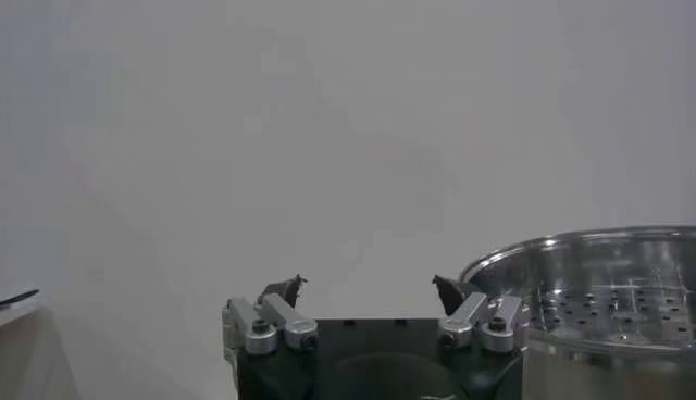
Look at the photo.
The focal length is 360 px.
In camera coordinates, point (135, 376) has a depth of 67.7 cm.
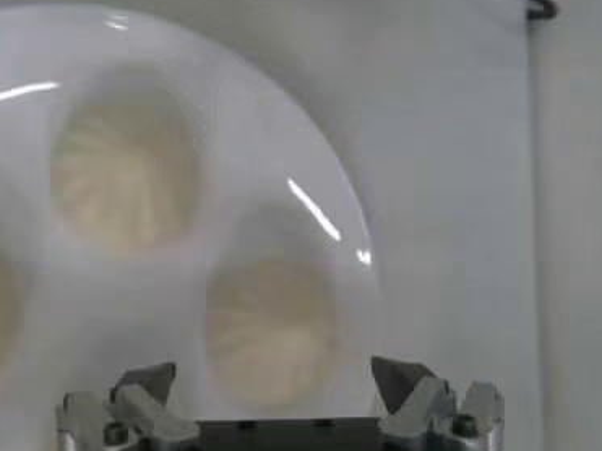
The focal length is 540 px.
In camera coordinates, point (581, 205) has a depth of 43.8 cm.
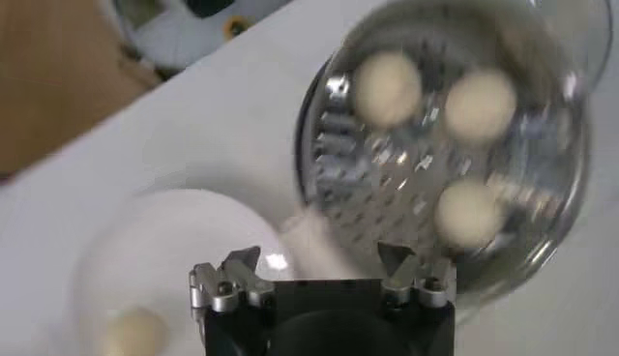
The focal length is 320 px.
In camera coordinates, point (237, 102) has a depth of 47.9 cm.
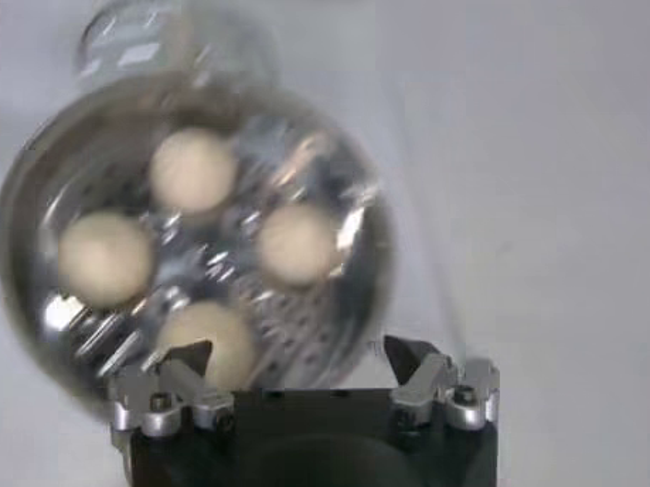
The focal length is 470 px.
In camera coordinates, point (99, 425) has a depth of 46.0 cm.
